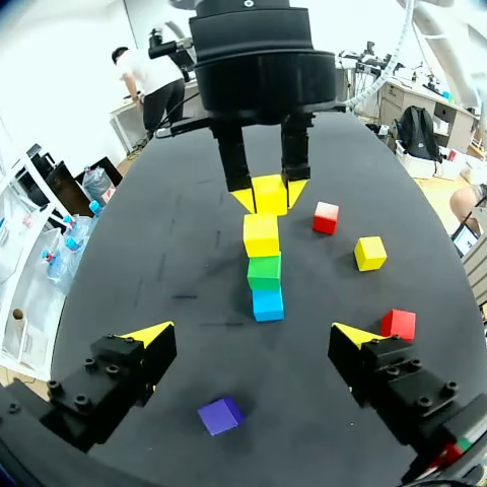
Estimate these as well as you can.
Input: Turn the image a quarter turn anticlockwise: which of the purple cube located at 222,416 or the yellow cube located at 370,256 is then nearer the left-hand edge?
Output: The yellow cube.
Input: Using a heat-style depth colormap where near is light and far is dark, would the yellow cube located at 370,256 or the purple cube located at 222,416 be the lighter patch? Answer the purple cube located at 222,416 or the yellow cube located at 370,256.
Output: The purple cube.
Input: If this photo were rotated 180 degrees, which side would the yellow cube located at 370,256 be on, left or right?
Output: Left.
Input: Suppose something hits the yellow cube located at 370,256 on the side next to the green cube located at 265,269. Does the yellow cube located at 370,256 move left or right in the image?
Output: Right.
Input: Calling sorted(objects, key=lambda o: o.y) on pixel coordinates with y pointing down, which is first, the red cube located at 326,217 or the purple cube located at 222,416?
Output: The red cube.
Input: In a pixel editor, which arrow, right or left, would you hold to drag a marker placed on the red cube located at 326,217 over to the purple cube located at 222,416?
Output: Left.
